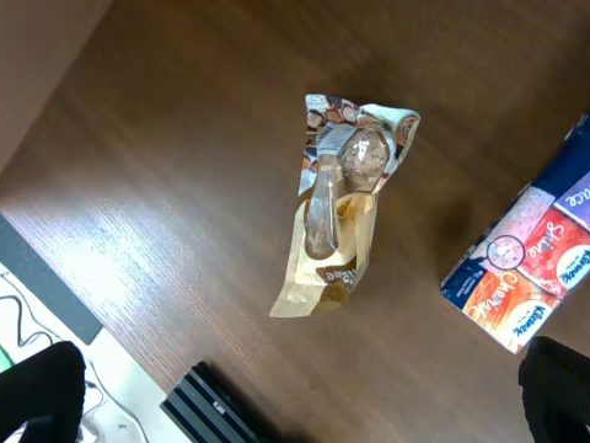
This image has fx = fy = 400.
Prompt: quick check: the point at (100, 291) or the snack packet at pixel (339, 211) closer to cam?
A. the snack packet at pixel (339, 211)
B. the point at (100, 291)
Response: A

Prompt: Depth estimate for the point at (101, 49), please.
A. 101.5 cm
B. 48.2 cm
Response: B

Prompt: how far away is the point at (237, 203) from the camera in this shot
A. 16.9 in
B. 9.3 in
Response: A

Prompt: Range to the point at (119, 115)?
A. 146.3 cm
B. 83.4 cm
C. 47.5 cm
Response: C

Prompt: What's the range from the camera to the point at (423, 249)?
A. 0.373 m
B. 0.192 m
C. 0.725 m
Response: A

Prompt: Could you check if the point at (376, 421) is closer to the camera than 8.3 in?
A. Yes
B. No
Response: B

